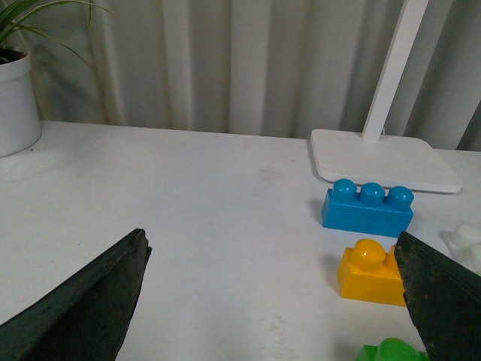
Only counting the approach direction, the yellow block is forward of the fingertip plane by 11.1cm.
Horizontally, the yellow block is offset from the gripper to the right.
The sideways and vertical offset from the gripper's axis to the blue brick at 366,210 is 13.5cm right and 13.1cm down.
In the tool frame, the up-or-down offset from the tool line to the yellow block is 13.2cm down.
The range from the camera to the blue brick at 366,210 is 34.4cm.
